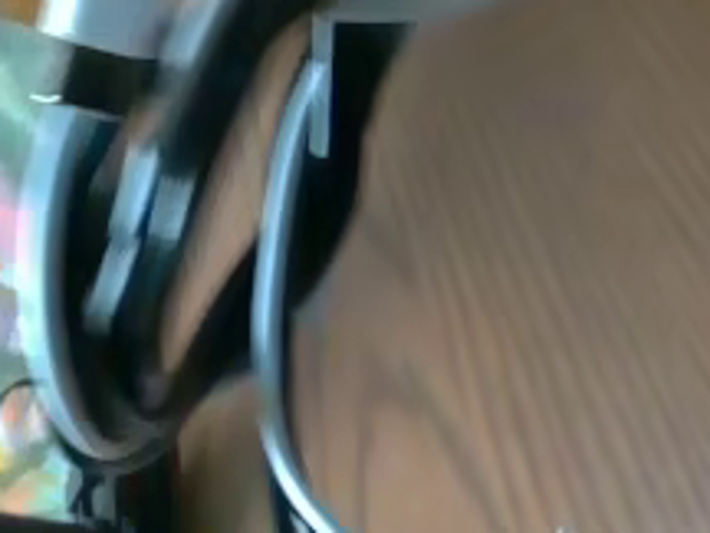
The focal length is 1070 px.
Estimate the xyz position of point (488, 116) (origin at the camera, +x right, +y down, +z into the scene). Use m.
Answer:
(0.038, -0.044, 0.328)

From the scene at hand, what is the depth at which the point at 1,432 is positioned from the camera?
1.220 metres

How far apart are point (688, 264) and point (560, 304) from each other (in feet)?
0.137

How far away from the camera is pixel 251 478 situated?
0.421 metres

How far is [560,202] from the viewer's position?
0.947 feet

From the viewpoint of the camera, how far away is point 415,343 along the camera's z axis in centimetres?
33.6

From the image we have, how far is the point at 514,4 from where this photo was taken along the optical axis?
32.9cm

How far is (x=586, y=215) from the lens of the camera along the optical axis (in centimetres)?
27.8

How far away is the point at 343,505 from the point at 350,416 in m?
0.030

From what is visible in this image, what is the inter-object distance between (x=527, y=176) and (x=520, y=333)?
4.5 centimetres

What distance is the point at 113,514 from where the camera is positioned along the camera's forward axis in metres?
0.483

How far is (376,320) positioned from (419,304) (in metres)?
0.026

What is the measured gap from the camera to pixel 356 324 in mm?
374

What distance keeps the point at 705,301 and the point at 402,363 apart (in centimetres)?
12.1

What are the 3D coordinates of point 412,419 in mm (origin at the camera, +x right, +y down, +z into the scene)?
(16, 46, 328)

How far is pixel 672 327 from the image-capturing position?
245 mm

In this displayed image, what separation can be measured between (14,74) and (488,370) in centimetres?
74.6

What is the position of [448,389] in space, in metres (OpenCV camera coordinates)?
(0.025, 0.035, 0.316)
